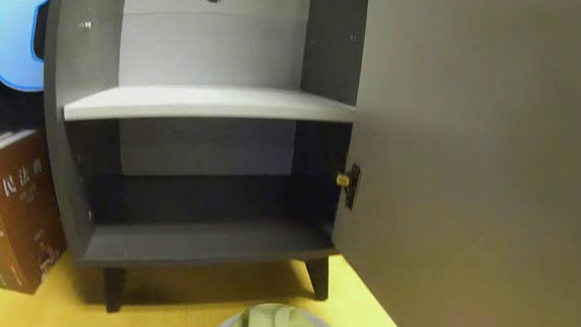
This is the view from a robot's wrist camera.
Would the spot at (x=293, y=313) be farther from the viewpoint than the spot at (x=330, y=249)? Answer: No
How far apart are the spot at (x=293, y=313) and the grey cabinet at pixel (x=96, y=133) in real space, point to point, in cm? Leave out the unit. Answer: 41.4
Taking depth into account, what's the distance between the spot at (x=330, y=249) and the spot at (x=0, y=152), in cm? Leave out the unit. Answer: 50.2
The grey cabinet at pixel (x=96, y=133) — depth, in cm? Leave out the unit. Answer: 41.6
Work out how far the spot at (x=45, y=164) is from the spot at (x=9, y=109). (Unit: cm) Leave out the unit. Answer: 29.3
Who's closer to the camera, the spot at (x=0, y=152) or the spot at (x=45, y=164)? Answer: spot at (x=0, y=152)
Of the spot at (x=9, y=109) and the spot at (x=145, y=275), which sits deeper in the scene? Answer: spot at (x=9, y=109)
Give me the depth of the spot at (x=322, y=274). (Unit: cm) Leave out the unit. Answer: 46.6
